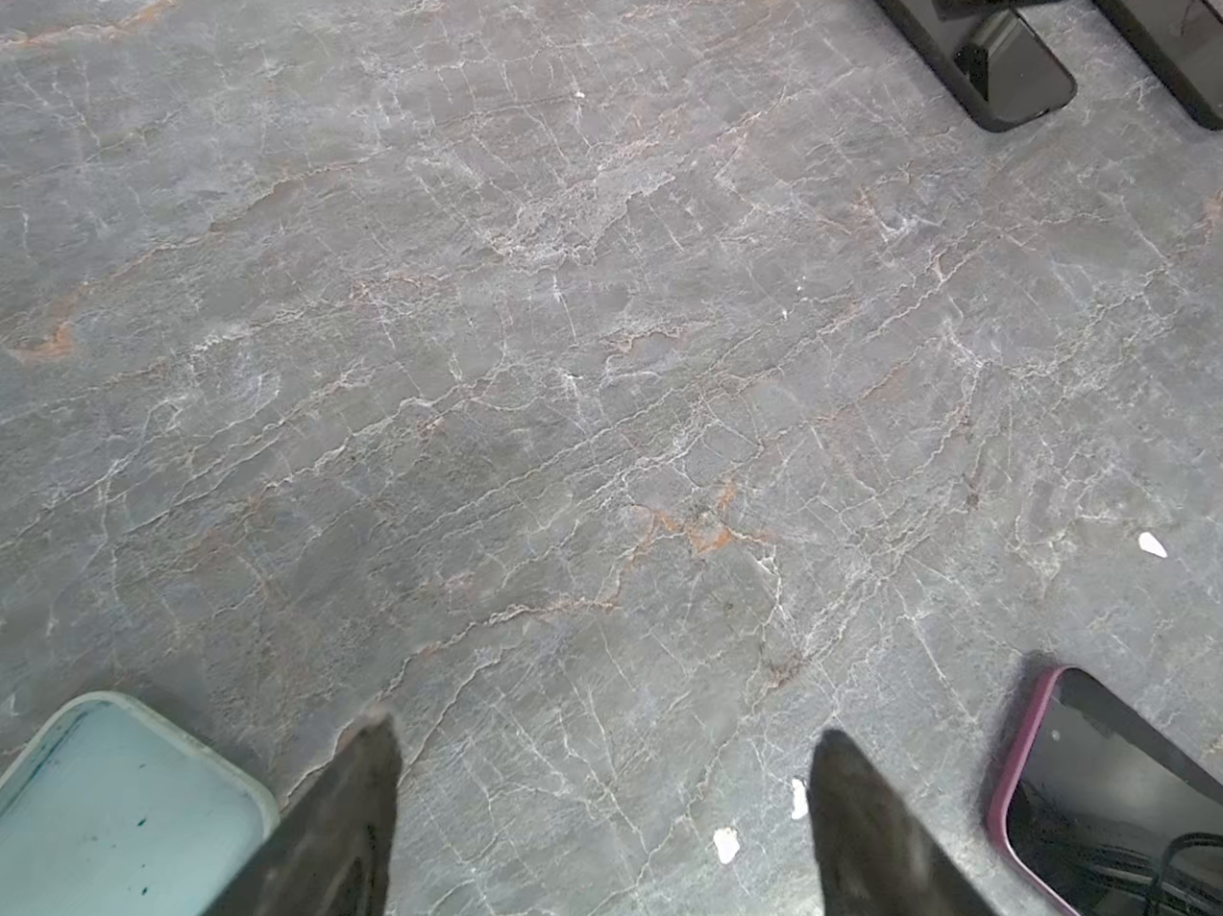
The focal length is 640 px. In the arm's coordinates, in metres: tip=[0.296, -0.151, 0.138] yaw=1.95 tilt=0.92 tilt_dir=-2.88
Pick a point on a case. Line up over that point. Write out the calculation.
Case: at (81, 829)
Going straight down, the gripper lands at: (536, 735)
Error right in the image ~ -0.131 m
Error up in the image ~ -0.021 m
Image right, in the arm's axes = (cos(yaw), sin(yaw)) = (cos(1.95), sin(1.95)) = (-0.370, 0.929)
Image up, in the arm's axes = (-sin(yaw), cos(yaw)) = (-0.929, -0.370)
Move = error right * image right + error up * image up = -0.131 * (-0.370, 0.929) + (-0.021) * (-0.929, -0.370) = (0.068, -0.114) m
Goal = tip + move = (0.296, -0.151) + (0.068, -0.114) = (0.364, -0.265) m
Length of the move = sqrt(0.068**2 + (-0.114)**2) = 0.133 m
Lined up before moving (within 0.02 m)? 0.133 >= 0.02, so no
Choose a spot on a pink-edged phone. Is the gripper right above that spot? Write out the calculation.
Pink-edged phone: at (1158, 836)
Going straight down, the gripper lands at: (536, 735)
Error right in the image ~ 0.216 m
Error up in the image ~ -0.033 m
Image right, in the arm's axes = (cos(yaw), sin(yaw)) = (cos(1.95), sin(1.95)) = (-0.370, 0.929)
Image up, in the arm's axes = (-sin(yaw), cos(yaw)) = (-0.929, -0.370)
Move = error right * image right + error up * image up = 0.216 * (-0.370, 0.929) + (-0.033) * (-0.929, -0.370) = (-0.049, 0.213) m
Goal = tip + move = (0.296, -0.151) + (-0.049, 0.213) = (0.247, 0.062) m
Length of the move = sqrt((-0.049)**2 + 0.213**2) = 0.219 m
Lined up (within 0.02 m)? 0.219 >= 0.02, so no
